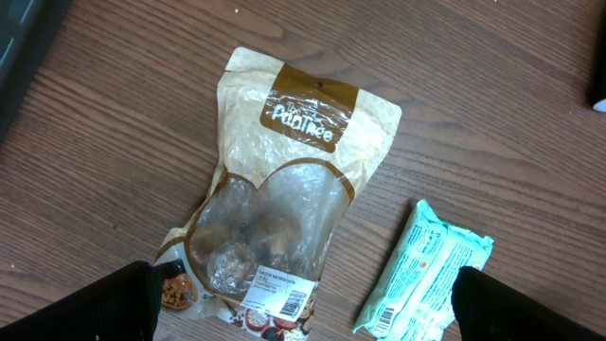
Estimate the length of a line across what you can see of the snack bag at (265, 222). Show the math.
True size ≈ 20.8 cm
Edge pixels: (230, 322), (317, 79)
Size in pixels = √((317 − 230)² + (322 − 79)²) = 258 px
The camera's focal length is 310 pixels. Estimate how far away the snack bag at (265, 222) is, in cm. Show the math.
Distance from the camera = focal length × true size / size in pixels = 310 × 20.8 / 258 = 25.0 cm
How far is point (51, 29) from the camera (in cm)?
24.8
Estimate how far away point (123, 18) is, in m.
0.26
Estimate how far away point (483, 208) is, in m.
0.29
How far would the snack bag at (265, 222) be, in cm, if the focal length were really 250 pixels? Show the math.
Distance from the camera = focal length × true size / size in pixels = 250 × 20.8 / 258 = 20.2 cm
